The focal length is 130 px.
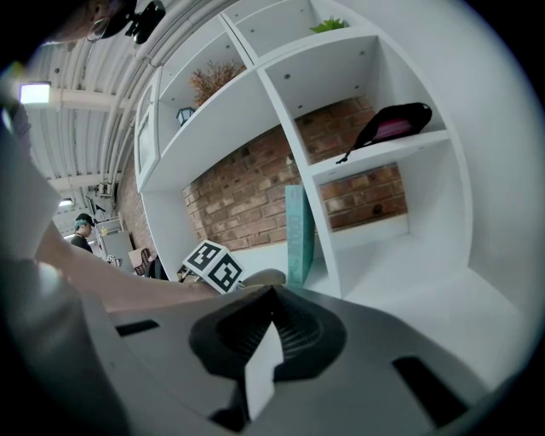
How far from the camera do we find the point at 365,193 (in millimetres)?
415

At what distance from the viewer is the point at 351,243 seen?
1.291 ft

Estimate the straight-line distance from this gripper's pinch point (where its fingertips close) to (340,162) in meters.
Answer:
0.17

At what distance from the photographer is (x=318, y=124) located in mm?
424

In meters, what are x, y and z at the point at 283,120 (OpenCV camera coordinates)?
(0.016, -0.162, 0.182)

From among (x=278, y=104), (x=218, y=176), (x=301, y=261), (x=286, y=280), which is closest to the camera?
(x=278, y=104)

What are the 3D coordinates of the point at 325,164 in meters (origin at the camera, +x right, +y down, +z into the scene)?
(0.075, -0.078, 0.170)

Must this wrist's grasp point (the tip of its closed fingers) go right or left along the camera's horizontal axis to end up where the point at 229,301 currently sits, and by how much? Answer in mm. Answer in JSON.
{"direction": "left", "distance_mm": 22}

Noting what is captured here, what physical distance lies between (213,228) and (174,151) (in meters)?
0.48

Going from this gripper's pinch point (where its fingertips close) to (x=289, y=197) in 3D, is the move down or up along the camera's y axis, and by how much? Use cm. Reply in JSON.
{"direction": "up", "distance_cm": 9.6}

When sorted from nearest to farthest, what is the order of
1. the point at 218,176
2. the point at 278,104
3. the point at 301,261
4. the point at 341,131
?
the point at 278,104 → the point at 301,261 → the point at 341,131 → the point at 218,176

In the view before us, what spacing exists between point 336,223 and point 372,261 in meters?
0.22

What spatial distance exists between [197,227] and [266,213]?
52.0 cm

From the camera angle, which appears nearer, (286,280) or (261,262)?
(286,280)

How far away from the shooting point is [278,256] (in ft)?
1.64

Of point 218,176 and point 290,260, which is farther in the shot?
point 218,176

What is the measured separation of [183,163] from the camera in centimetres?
42.7

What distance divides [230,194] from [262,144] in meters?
0.29

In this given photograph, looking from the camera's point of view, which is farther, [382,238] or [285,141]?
[285,141]

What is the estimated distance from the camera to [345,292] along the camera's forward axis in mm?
222

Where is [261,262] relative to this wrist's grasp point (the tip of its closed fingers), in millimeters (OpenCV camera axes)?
(-47, 135, 425)

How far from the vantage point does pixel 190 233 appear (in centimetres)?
65.5

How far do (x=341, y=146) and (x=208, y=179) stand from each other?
67.2 centimetres

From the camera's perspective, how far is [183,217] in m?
0.64

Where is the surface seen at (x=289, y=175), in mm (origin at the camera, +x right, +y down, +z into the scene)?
(66, -174, 505)

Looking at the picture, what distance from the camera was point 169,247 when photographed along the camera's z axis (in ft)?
1.74

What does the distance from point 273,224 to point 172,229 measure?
0.53 meters
